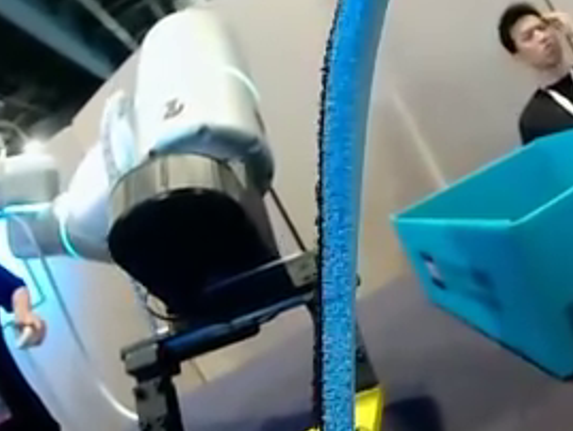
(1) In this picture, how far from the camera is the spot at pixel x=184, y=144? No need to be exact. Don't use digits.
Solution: twenty-seven centimetres
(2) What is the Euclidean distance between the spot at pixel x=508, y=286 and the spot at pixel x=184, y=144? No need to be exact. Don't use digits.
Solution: twenty-seven centimetres
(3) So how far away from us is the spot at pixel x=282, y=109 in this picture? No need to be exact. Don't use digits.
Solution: one hundred sixty-eight centimetres
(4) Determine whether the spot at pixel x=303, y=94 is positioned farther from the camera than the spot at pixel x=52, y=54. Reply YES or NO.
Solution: NO
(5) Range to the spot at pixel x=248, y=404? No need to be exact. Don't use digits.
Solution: sixty-four centimetres
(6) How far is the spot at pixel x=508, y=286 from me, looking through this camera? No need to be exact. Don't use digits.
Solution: thirty-four centimetres
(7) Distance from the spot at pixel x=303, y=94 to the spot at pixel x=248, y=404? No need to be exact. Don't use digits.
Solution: one hundred thirty-one centimetres
